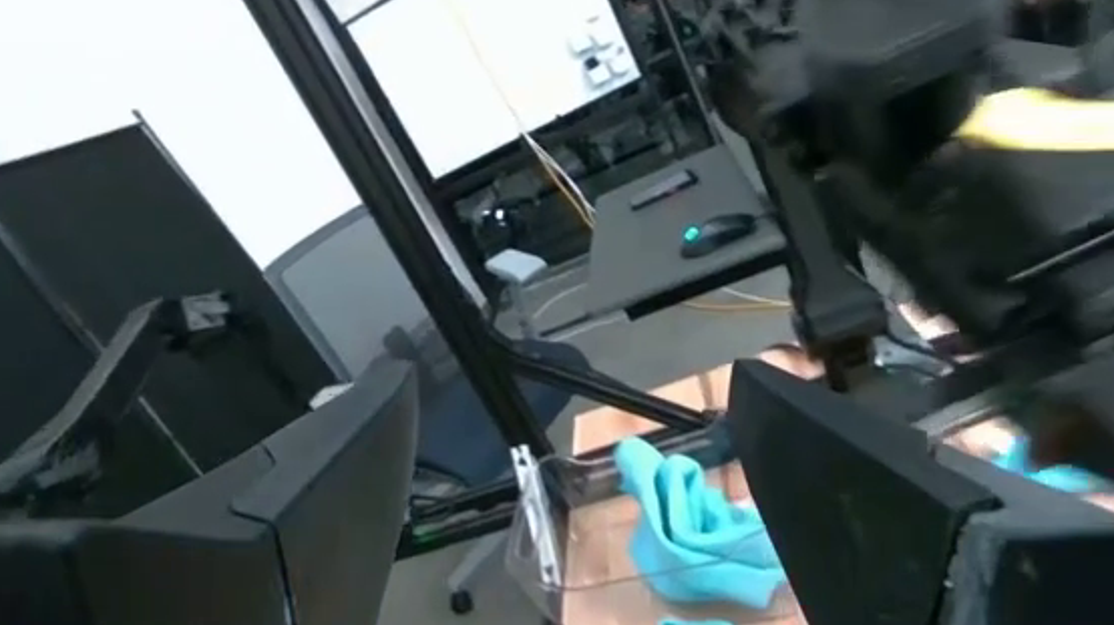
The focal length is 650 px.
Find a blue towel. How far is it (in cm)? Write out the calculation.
Position in the image: (702, 553)
Endpoints: (622, 484), (768, 601)
Size in the image = √((768 - 622)² + (601 - 484)²) = 187 px
True size ≈ 16.2 cm
Distance from the camera = focal length × true size / size in the image = 650 × 16.2 / 187 = 56.3 cm
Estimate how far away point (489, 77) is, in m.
3.512
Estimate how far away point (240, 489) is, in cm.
6.4
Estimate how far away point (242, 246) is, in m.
3.084
